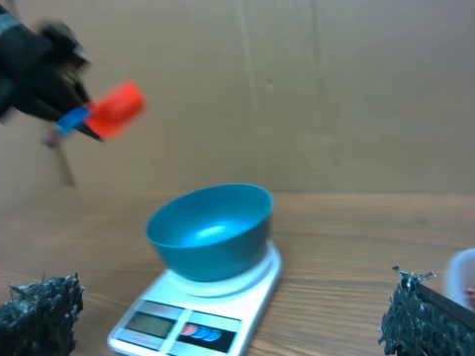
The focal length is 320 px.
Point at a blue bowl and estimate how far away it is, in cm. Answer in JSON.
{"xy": [209, 227], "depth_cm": 48.3}
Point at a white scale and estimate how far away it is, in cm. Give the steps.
Position in the image: (192, 317)
Edge pixels: (108, 339), (271, 293)
Size in the image = √((271 − 108)² + (339 − 293)²) = 169 px
Actual size ≈ 19.0 cm
Depth = focal length × actual size / size in the image = 320 × 19.0 / 169 = 36.0 cm
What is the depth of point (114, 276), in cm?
49.9
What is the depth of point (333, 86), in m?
0.569
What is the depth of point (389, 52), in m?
0.513
